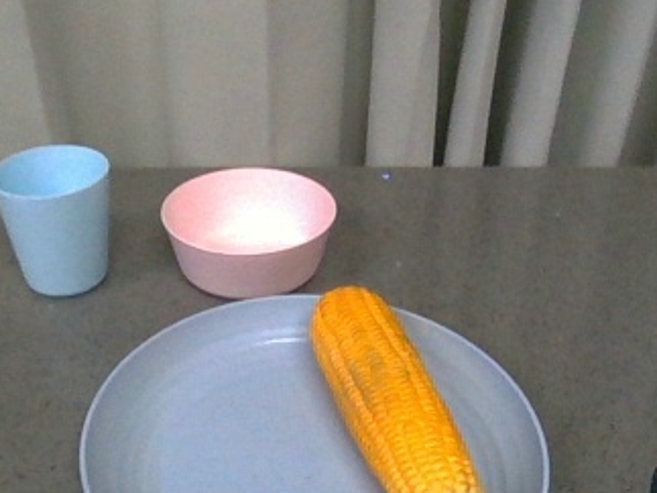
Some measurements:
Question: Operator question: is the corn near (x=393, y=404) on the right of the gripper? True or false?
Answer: true

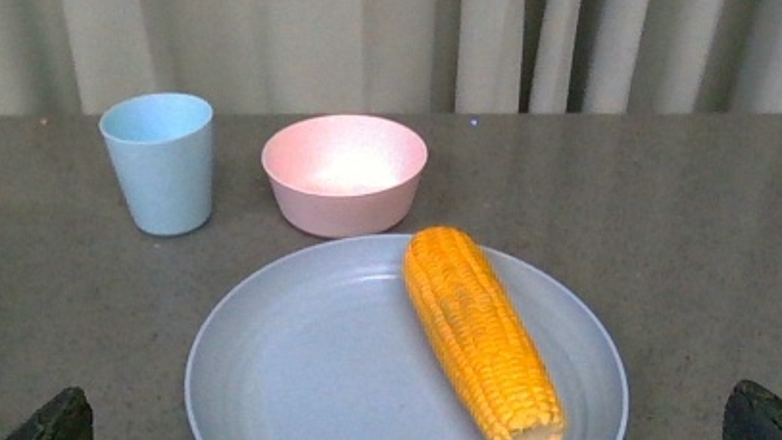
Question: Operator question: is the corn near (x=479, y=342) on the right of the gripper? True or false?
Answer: true

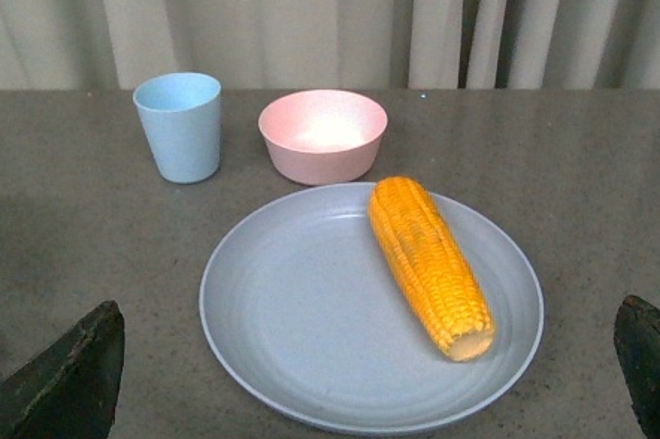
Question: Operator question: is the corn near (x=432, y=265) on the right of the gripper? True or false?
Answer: true

